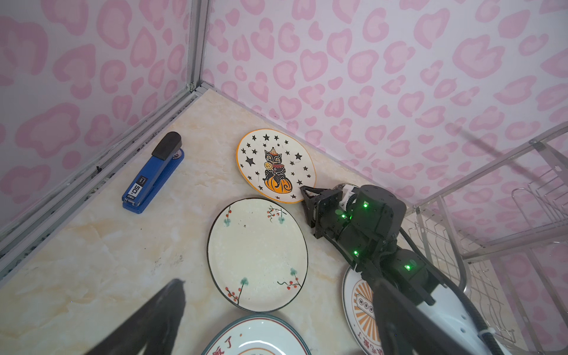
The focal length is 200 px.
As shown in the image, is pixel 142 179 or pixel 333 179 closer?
pixel 142 179

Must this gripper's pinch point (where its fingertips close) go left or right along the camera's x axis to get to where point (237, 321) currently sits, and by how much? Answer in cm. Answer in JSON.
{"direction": "left", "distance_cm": 5.8}

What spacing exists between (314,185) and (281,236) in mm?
168

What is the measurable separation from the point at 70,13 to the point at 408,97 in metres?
0.659

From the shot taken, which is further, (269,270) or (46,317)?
(269,270)

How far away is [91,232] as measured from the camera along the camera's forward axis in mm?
304

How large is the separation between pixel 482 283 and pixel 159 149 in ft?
3.180

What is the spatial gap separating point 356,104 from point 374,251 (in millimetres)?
396

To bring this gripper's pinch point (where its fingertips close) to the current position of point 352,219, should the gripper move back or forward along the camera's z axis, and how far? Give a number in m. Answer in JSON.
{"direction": "forward", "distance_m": 0.237}

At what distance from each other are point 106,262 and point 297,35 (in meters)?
0.568

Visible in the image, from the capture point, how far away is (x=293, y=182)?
0.517m

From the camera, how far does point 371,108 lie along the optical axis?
55.1 cm

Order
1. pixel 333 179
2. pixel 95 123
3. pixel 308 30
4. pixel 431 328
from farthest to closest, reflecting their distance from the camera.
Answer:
pixel 333 179
pixel 308 30
pixel 95 123
pixel 431 328

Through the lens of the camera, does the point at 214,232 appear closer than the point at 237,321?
No

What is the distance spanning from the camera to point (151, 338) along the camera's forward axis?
0.235 ft

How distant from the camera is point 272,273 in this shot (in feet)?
1.252

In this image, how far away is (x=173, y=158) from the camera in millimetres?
414

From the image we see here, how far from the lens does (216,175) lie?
0.446 meters

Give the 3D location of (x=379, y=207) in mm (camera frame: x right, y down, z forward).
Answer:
(152, 42, 294)

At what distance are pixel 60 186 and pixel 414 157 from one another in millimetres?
855

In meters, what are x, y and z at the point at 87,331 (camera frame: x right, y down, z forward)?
(-0.240, 0.182, 0.251)

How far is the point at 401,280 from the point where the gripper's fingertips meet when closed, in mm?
255

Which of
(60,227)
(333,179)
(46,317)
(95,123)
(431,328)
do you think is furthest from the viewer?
(333,179)

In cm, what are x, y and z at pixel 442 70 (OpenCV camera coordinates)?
(38.4, -23.2, 45.8)

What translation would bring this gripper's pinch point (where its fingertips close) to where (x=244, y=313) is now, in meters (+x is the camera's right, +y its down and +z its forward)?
(-0.052, 0.158, 0.233)

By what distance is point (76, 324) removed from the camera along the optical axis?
250 mm

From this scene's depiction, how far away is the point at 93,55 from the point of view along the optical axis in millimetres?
314
